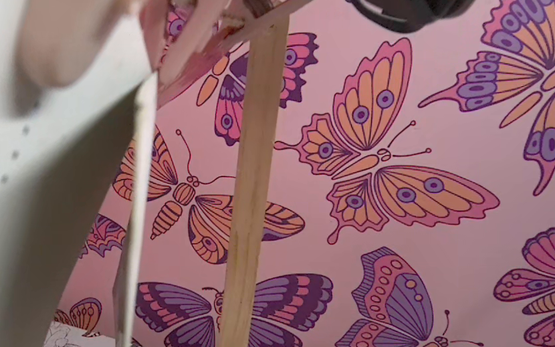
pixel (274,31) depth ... 35.8 centimeters
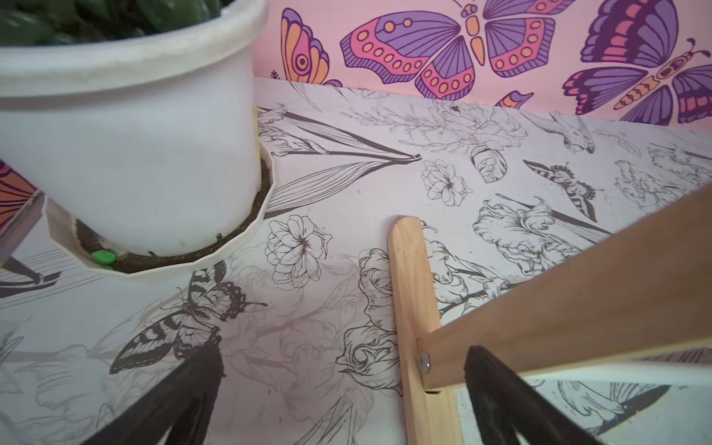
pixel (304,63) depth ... 37.8 centimeters
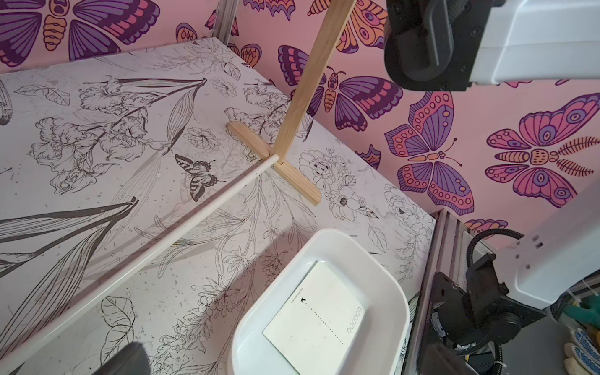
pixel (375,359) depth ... 35.0 centimeters
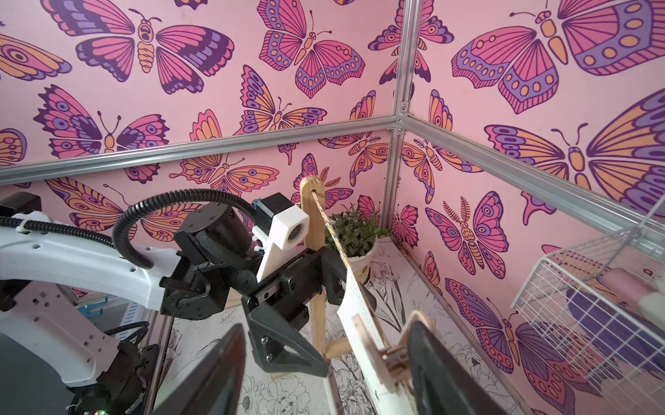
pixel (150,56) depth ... 48.1 centimeters
